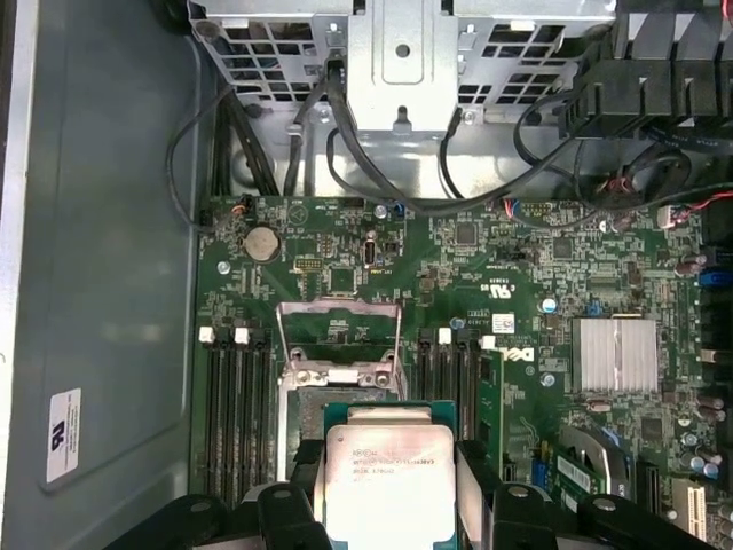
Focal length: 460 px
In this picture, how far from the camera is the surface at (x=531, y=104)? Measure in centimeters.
Roughly 26.4cm
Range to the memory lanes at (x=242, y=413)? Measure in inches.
Roughly 10.5in
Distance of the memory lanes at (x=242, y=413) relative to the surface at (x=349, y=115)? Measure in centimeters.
Roughly 17.7cm
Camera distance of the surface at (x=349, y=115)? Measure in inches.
Roughly 8.0in
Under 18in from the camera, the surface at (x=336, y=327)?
Yes
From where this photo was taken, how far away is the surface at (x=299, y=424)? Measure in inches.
Roughly 10.5in
